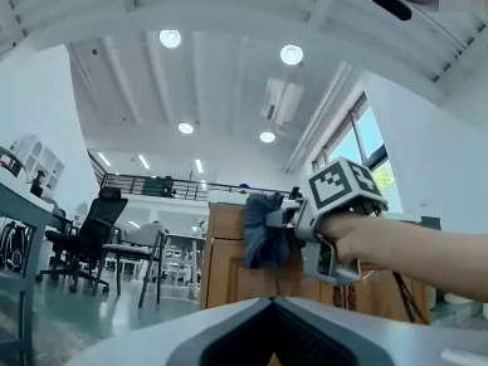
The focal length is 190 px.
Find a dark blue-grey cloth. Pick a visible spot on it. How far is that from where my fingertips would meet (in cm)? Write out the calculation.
Where the fingertips would meet: at (279, 294), depth ≈ 11.0 cm
Dark blue-grey cloth: at (268, 249), depth ≈ 34.5 cm
Forward = object depth - fingertip depth = 34.5 - 11.0 = 23.5 cm
Right of the fingertips ≈ -0.4 cm
Down from the fingertips ≈ 2.5 cm
Straight-line distance = sqrt(forward^2 + right^2 + down^2) = sqrt(23.5^2 + (-0.4)^2 + 2.5^2) = 23.6 cm
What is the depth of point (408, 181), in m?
2.52
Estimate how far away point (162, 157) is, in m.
7.12
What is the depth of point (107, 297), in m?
1.25
